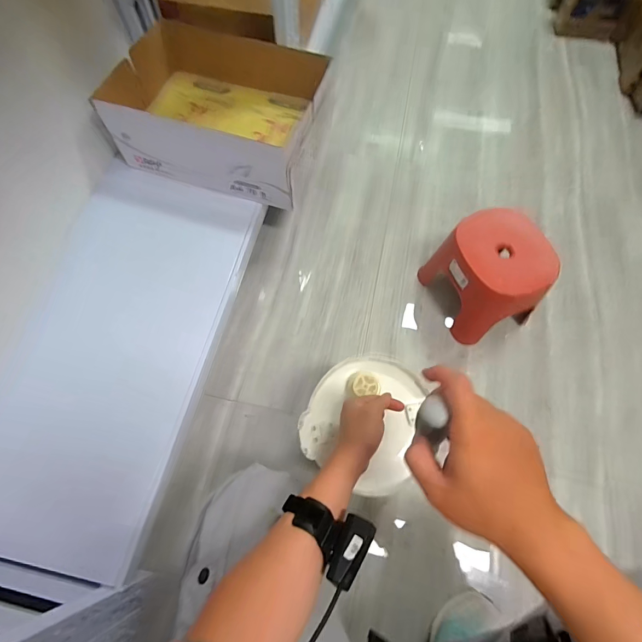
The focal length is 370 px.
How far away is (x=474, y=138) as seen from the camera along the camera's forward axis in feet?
3.903

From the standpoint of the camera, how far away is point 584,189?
44.11 inches

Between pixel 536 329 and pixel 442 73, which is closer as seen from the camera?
pixel 536 329

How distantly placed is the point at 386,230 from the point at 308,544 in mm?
827

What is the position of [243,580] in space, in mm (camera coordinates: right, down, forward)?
(-76, 255, 360)

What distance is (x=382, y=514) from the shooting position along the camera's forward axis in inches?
29.17

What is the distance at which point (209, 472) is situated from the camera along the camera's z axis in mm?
757

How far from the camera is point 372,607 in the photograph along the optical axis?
2.191ft

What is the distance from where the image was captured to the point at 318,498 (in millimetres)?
435

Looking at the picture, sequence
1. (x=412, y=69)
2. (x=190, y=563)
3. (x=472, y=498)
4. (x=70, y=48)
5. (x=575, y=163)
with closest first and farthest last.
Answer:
(x=472, y=498) → (x=190, y=563) → (x=70, y=48) → (x=575, y=163) → (x=412, y=69)

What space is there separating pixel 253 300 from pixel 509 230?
60.1 cm

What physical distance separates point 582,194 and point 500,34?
2.804 ft

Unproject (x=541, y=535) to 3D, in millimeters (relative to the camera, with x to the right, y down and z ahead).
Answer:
(155, 151, 257)

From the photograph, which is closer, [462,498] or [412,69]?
[462,498]

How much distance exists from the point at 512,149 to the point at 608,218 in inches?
13.90

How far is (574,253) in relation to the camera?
1.013m

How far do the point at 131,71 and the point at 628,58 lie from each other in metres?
1.710

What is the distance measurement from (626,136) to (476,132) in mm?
526

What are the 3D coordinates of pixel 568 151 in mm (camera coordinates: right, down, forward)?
(791, -539, 1174)

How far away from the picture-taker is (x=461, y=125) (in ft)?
3.988

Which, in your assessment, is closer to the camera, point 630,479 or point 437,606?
point 437,606

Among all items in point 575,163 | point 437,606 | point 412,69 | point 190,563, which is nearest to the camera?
point 190,563

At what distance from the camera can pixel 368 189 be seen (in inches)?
42.55
